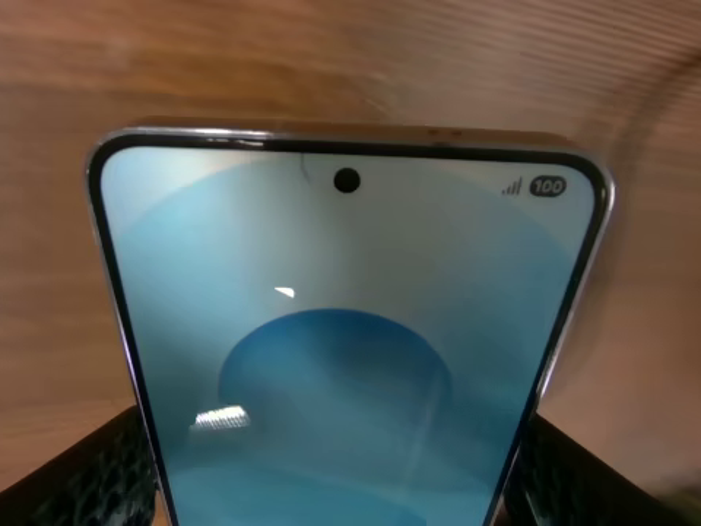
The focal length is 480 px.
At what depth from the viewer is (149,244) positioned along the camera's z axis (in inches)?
2.67

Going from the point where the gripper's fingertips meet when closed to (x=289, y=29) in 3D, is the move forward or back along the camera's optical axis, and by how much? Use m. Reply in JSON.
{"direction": "forward", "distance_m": 0.046}

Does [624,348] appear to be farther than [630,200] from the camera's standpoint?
Yes

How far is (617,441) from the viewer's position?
1.550ft

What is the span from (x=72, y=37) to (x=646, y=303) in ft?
1.177

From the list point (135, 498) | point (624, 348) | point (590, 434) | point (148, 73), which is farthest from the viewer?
point (590, 434)

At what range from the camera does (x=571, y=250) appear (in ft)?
0.228

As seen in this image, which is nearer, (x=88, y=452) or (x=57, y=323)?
(x=88, y=452)

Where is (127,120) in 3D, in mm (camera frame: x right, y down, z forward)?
(-65, -42, 136)

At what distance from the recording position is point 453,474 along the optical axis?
0.300 feet

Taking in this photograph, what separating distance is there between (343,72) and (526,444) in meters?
0.122

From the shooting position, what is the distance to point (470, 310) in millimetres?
74

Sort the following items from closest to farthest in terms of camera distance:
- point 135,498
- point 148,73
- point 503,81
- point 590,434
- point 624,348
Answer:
point 135,498 < point 148,73 < point 503,81 < point 624,348 < point 590,434

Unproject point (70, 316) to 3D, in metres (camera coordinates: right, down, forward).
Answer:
(-0.098, 0.019, 0.162)

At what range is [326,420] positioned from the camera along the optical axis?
0.085 m

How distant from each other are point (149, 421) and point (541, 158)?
0.253ft

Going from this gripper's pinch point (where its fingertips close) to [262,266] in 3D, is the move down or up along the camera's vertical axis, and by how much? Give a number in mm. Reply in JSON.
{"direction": "up", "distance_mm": 33}

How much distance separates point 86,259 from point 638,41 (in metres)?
0.230

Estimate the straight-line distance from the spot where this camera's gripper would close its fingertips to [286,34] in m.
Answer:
0.114

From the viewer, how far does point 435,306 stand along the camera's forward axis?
0.074 meters

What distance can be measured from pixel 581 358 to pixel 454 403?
0.297m

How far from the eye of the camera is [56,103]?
126 millimetres

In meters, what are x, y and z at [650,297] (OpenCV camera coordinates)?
(0.205, 0.024, 0.329)

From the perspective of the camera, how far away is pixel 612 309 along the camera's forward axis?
12.47 inches

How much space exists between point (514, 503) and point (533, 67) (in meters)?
0.158

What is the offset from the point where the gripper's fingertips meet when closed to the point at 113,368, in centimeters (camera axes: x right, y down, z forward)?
(-8.9, 0.8, 8.7)

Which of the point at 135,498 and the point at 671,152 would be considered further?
the point at 671,152
